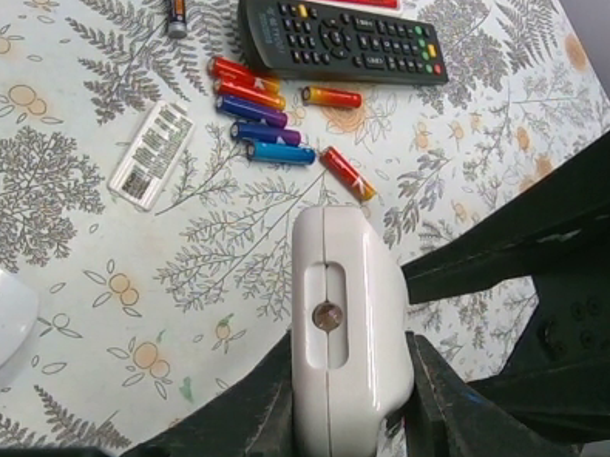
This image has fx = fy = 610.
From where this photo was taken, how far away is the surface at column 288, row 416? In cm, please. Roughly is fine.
About 10 centimeters
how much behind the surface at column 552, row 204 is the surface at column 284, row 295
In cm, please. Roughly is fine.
About 19 centimeters
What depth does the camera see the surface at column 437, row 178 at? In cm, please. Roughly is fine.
About 45 centimeters
